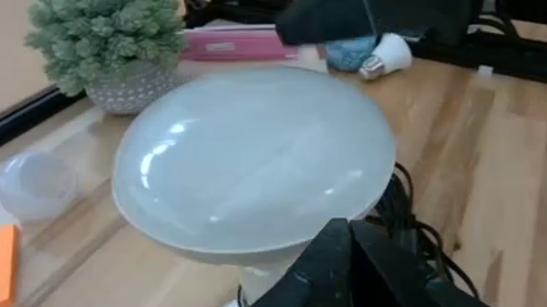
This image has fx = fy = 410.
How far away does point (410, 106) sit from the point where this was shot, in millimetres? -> 438mm
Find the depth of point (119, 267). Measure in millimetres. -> 304mm
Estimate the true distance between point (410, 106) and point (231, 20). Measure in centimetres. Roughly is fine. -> 34cm
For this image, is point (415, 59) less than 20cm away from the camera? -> no
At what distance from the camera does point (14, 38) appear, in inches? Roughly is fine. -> 26in
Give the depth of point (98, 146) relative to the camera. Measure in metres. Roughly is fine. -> 0.42m
